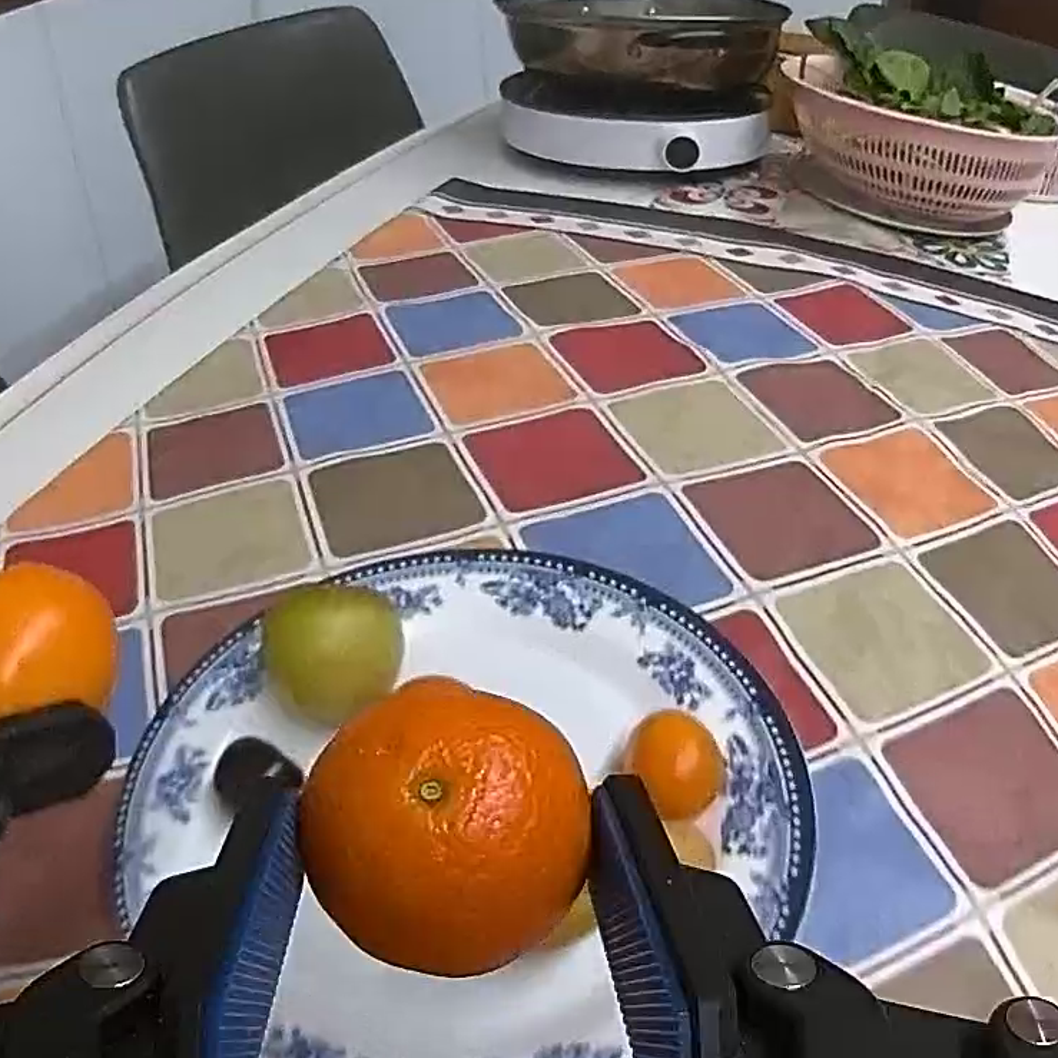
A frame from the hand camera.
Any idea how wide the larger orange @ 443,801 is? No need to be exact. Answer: It's about 37 millimetres across.
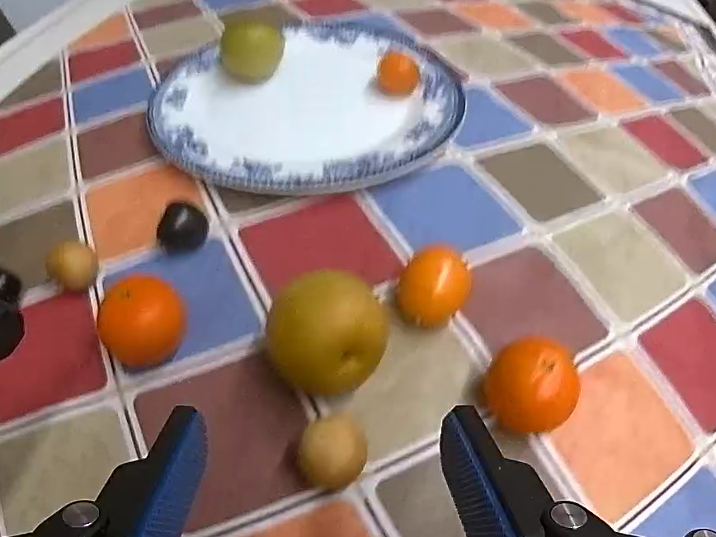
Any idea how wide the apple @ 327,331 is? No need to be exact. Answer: It's about 46 millimetres across.
